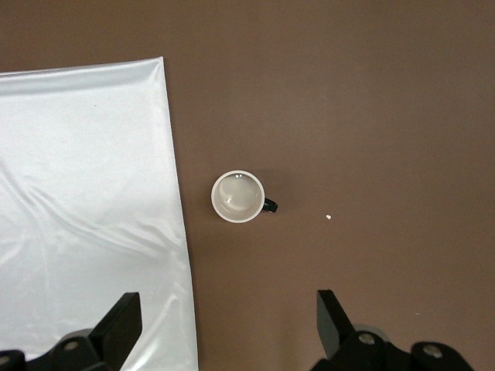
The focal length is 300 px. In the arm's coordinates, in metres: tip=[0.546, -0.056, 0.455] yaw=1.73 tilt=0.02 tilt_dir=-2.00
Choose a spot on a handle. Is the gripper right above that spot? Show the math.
Handle: pixel (271, 206)
Where the gripper would land: (246, 193)
Gap right in the picture: about 0.049 m
Gap up in the picture: about -0.026 m
Picture right, in the arm's axes = (cos(yaw), sin(yaw)) = (cos(1.73), sin(1.73)) = (-0.159, 0.987)
Picture up, in the arm's axes = (-sin(yaw), cos(yaw)) = (-0.987, -0.159)
Move = gap right * picture right + gap up * picture up = 0.049 * (-0.159, 0.987) + (-0.026) * (-0.987, -0.159) = (0.018, 0.052) m
Target = tip + move = (0.546, -0.056) + (0.018, 0.052) = (0.564, -0.004) m
Distance to move = sqrt(0.018^2 + 0.052^2) = 0.055 m
Lined up (within 0.02 m)? 0.055 >= 0.02, so no
